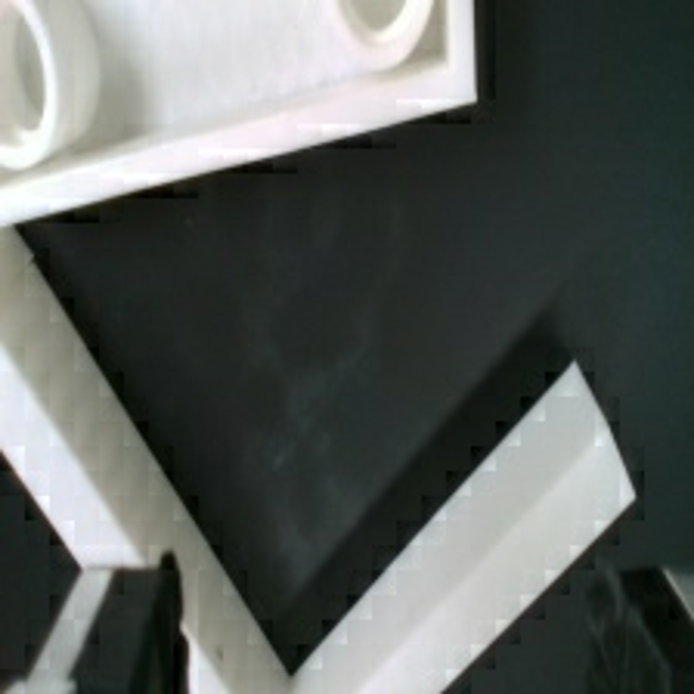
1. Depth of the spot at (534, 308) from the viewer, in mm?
187
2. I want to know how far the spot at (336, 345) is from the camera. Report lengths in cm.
19.3
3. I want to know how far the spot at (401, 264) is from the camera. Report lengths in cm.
18.5
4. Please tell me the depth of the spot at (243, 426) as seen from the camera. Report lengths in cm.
20.2
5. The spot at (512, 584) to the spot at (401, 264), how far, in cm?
7.9
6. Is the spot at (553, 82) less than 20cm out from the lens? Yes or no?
yes
